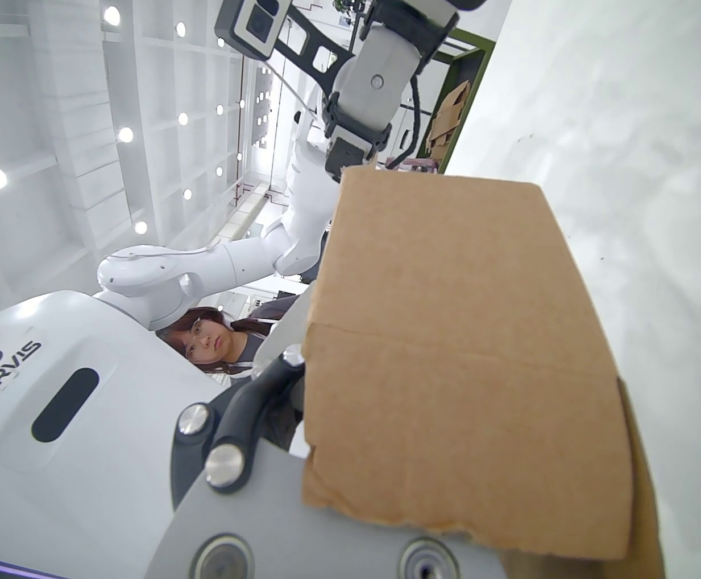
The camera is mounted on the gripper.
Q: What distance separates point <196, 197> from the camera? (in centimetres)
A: 534.1cm
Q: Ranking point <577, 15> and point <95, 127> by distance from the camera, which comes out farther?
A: Point <95, 127>
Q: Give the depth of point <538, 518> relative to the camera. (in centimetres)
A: 5.1cm
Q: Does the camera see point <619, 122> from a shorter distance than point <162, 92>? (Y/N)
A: Y
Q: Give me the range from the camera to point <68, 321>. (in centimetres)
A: 25.5cm
